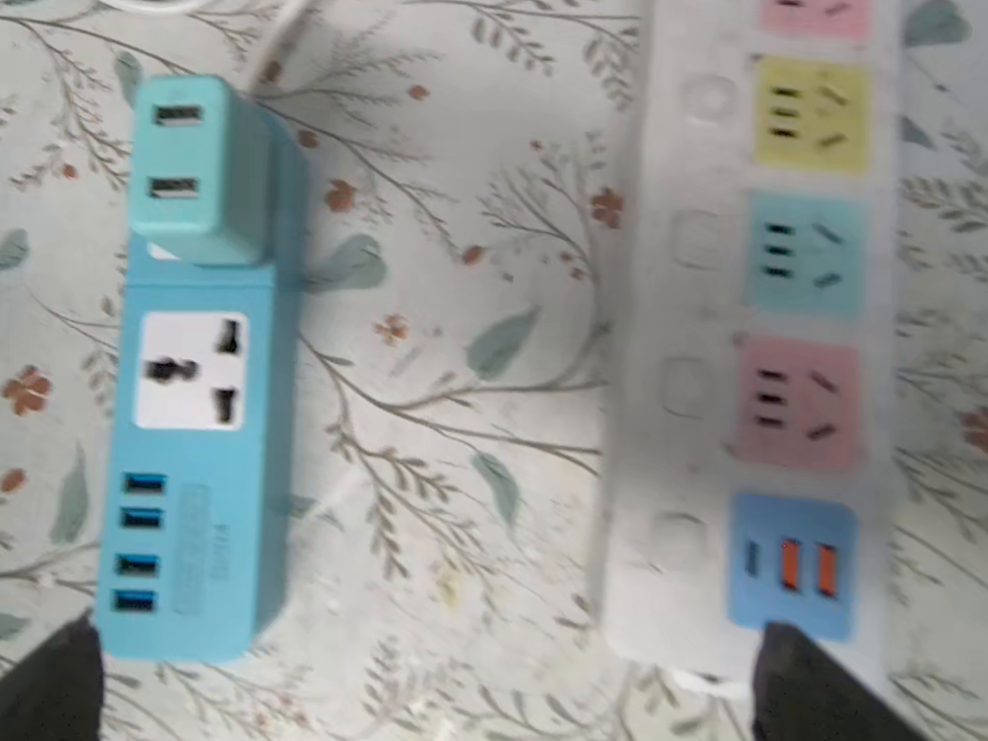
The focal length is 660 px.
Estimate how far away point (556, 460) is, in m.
0.222
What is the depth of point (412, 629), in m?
0.216
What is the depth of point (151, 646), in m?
0.192
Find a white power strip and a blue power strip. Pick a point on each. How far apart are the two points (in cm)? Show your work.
White power strip: at (759, 218), depth ≈ 20.2 cm
Blue power strip: at (191, 442), depth ≈ 20.1 cm
Offset in the image plane ≈ 18.4 cm
Depth offset = 20.2 - 20.1 = 0.1 cm
Total distance = sqrt(offset in the image plane^2 + depth offset^2) = sqrt(18.4^2 + 0.1^2) = 18.4 cm
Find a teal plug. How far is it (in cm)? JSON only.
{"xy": [196, 171], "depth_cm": 16.7}
